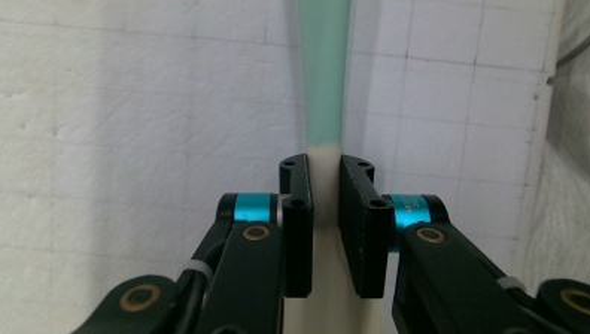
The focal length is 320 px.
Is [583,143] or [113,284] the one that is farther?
[583,143]

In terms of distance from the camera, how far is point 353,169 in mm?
88

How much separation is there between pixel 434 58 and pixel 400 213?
0.06m

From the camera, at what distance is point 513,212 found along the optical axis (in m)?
0.12

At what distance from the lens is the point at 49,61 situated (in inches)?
4.27

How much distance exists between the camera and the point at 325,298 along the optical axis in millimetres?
95

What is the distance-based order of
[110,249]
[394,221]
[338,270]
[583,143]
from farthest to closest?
[583,143], [110,249], [338,270], [394,221]

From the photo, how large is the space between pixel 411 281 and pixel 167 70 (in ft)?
0.32

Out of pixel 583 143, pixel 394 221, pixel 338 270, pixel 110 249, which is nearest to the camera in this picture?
pixel 394 221

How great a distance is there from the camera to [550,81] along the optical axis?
111mm

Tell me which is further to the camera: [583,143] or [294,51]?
[583,143]

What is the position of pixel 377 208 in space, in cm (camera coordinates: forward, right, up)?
(6.9, 1.8, -0.9)

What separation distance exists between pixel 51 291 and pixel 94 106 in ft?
0.23

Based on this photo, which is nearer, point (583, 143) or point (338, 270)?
point (338, 270)

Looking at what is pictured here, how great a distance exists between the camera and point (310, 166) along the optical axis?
98 millimetres

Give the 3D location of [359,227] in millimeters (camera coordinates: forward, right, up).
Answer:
(74, 15, -14)

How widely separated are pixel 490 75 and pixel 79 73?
14.1 centimetres

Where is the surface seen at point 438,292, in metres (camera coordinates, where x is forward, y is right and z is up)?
(0.053, 0.023, -0.020)

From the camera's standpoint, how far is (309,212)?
2.81 inches

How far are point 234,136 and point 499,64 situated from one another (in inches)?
3.71

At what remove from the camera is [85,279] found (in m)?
0.12

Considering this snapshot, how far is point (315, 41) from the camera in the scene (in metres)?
0.09
